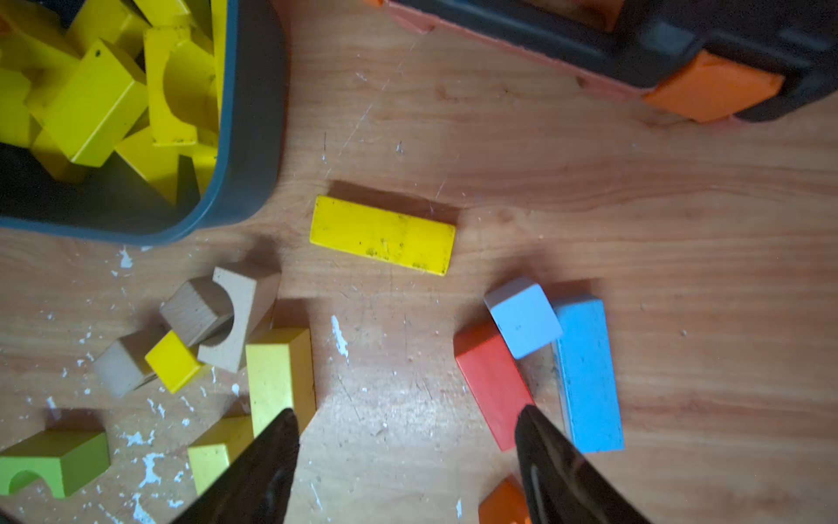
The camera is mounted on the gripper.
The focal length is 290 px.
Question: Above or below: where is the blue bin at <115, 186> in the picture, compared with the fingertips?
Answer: Above

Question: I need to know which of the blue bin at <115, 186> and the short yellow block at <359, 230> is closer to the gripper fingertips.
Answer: The short yellow block

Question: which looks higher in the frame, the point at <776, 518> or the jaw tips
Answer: The jaw tips

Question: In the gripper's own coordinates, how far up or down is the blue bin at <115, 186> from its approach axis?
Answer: 3.4 cm up

